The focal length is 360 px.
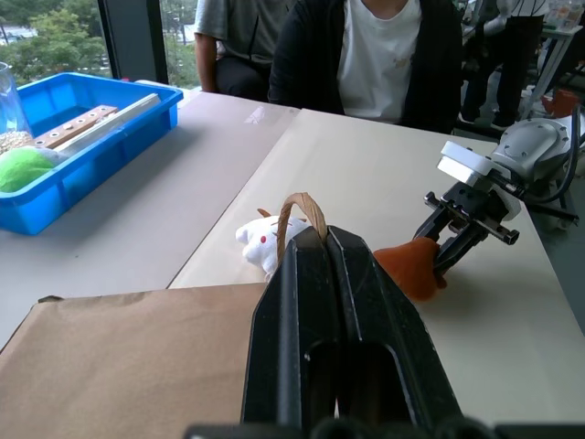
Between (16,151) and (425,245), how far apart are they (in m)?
0.451

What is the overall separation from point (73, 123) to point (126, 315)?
382mm

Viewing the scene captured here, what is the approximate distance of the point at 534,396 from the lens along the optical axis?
0.279 metres

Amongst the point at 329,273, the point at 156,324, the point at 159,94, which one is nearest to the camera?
the point at 329,273

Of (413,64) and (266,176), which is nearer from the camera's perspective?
(266,176)

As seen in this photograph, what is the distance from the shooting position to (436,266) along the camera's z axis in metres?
0.342

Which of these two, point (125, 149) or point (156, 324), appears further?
point (125, 149)

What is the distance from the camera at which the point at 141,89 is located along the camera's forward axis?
617 millimetres

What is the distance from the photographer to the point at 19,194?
0.347 metres

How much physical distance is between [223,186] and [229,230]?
0.096 meters

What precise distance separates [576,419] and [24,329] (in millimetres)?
420

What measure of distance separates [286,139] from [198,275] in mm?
340

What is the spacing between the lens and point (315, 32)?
84.6 cm

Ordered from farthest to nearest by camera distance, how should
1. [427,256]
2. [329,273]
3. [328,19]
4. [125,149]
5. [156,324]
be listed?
1. [328,19]
2. [125,149]
3. [427,256]
4. [156,324]
5. [329,273]

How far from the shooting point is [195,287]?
335 mm

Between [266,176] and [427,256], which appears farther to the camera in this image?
[266,176]

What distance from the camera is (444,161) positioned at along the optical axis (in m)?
0.326

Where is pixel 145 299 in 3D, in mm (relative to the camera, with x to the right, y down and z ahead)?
(-125, 67, 318)

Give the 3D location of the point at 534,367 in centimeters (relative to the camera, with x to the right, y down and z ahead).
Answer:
(20.5, 12.1, 30.0)

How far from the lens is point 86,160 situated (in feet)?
1.394

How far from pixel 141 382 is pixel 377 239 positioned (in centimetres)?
28.2

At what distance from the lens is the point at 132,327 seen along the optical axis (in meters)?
0.278

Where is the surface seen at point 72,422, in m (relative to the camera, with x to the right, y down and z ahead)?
(-0.133, 0.123, 0.222)
